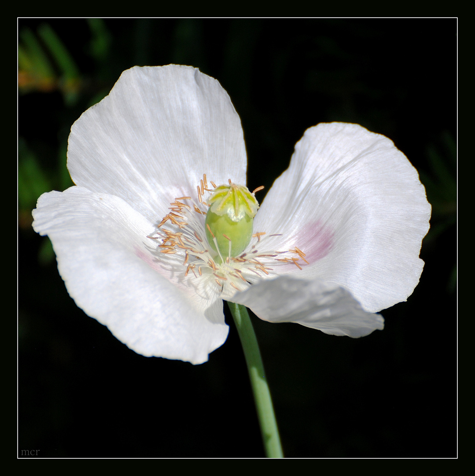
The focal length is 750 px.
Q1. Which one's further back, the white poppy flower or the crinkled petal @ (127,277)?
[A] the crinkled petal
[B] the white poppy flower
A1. B

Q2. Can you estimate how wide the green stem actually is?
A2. 4 millimeters

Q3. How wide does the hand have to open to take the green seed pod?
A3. 13 millimeters

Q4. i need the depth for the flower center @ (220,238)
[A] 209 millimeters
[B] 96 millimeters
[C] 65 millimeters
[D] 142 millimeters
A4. A

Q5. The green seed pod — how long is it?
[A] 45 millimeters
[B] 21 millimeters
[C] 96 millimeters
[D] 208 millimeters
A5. B

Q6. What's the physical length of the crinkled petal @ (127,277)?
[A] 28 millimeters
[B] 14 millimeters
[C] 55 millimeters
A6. C

